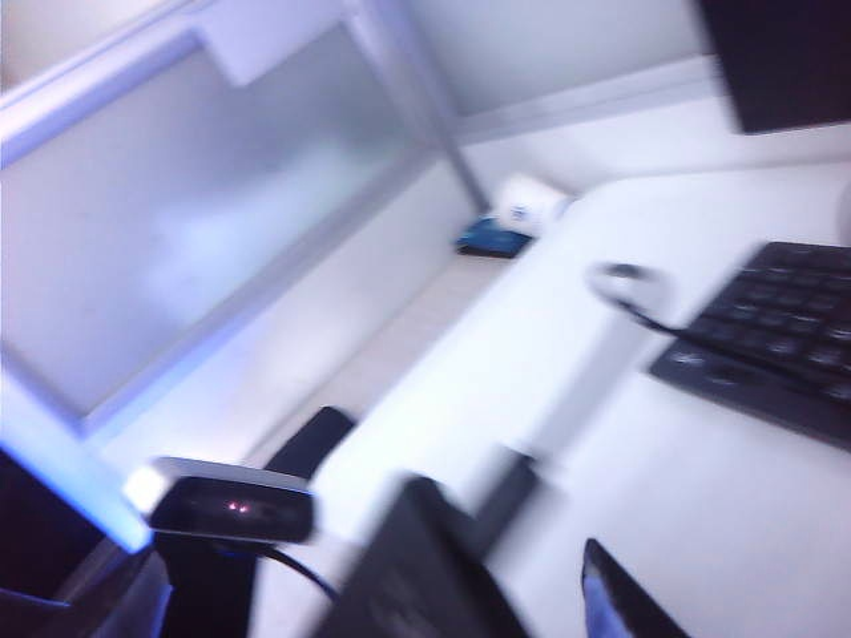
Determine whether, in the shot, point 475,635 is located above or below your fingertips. Below.
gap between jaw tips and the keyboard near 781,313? 0.351 metres.
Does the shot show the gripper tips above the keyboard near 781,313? No.
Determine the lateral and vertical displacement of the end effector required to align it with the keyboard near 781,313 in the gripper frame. Right by 0.214 metres, down by 0.108 metres.
